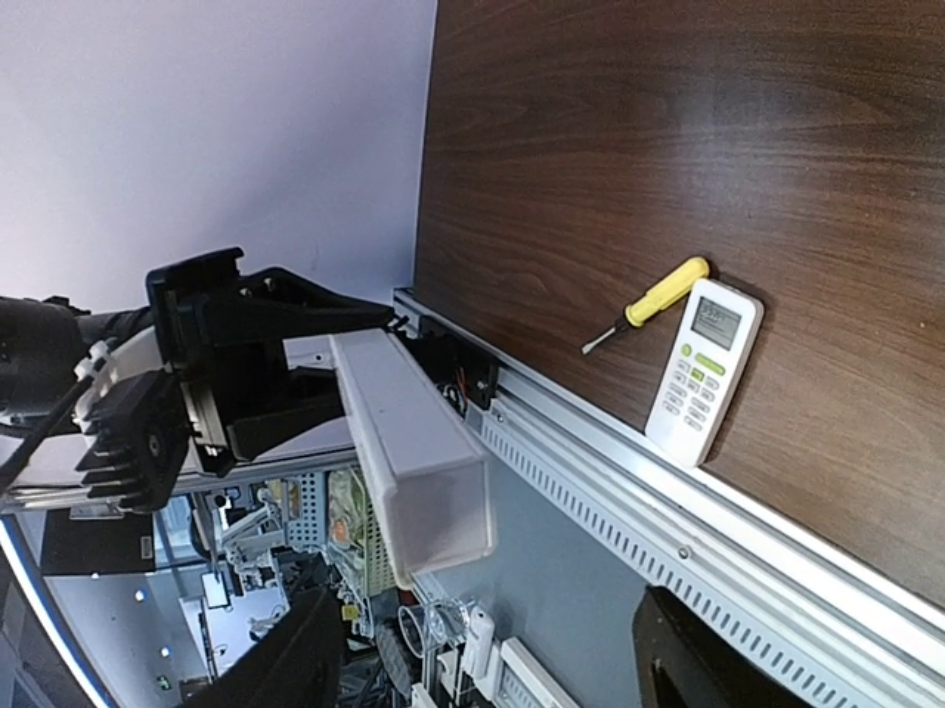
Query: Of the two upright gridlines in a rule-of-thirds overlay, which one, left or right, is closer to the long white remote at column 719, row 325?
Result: right
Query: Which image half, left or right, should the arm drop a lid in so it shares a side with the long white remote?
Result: right
